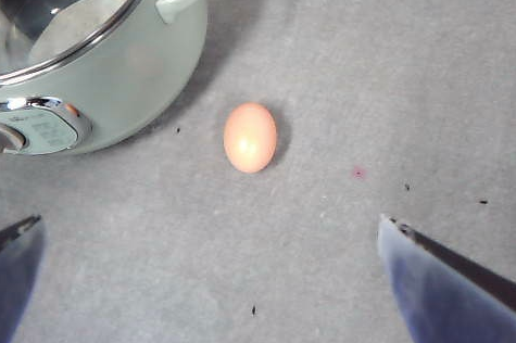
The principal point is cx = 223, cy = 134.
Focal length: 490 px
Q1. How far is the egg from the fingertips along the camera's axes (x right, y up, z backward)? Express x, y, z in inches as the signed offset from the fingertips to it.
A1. (0.8, 0.9, -9.5)

